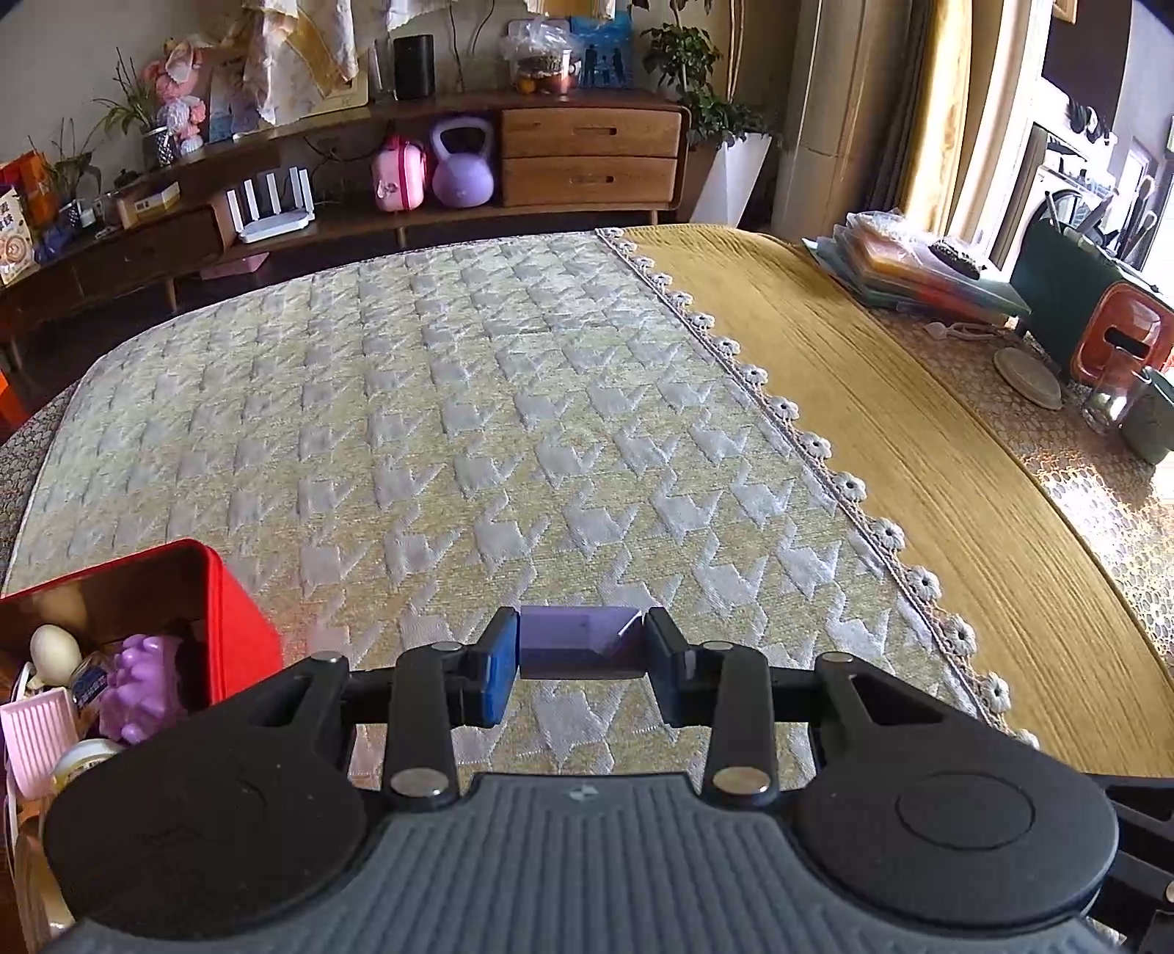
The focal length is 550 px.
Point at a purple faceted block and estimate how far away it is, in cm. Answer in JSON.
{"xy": [560, 641], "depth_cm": 12.8}
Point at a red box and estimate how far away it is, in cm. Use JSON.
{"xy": [165, 584], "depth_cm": 17.3}
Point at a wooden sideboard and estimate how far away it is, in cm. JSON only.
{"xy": [593, 150], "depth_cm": 130.5}
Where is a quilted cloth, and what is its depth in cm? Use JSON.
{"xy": [409, 445], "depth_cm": 29.3}
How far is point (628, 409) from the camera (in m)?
0.320
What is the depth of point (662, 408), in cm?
32.2
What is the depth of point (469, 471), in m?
0.281
